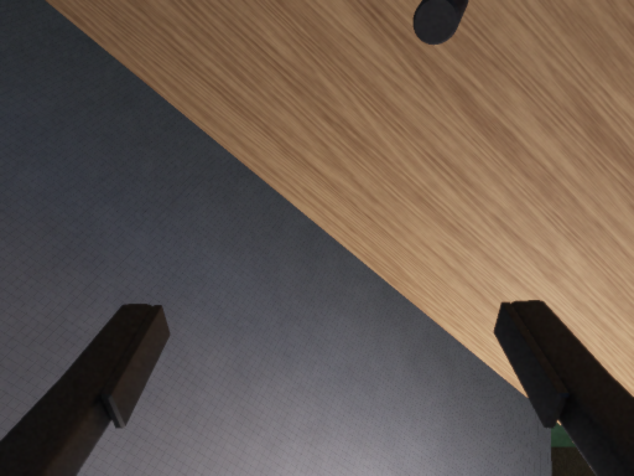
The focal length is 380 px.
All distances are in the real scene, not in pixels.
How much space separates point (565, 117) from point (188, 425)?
536 mm

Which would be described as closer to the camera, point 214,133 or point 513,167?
point 513,167

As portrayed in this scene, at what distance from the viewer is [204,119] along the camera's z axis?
1.122 feet

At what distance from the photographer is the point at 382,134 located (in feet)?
0.935

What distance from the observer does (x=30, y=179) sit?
0.534 metres

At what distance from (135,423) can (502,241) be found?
1.559ft

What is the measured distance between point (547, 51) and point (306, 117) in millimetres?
162

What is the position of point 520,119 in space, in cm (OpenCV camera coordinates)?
(12.8, -7.4, 24.1)

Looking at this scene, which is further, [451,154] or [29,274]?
[29,274]

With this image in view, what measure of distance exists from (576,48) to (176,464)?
1.891ft

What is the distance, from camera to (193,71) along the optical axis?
1.020 ft

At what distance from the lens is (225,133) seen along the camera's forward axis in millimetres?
343

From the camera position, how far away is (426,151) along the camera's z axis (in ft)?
0.921

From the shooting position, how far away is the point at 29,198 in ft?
1.715

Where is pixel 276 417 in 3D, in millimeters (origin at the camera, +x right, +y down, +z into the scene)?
(-61, 271, 581)

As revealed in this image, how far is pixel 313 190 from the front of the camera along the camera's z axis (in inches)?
13.78

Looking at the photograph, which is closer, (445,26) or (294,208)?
(445,26)
